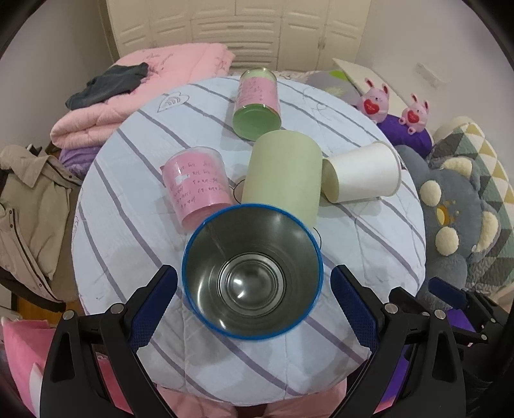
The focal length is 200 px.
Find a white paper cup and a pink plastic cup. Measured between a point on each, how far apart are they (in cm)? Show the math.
White paper cup: at (368, 171), depth ≈ 18.5 cm
Pink plastic cup: at (193, 174), depth ≈ 17.3 cm
Difference in the image plane ≈ 17.9 cm
Depth difference = 18.5 − 17.3 = 1.2 cm
Distance = √(difference in the image plane² + depth difference²) = √(17.9² + 1.2²) = 17.9 cm
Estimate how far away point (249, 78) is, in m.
0.257
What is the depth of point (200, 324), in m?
0.160
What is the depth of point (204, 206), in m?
0.164
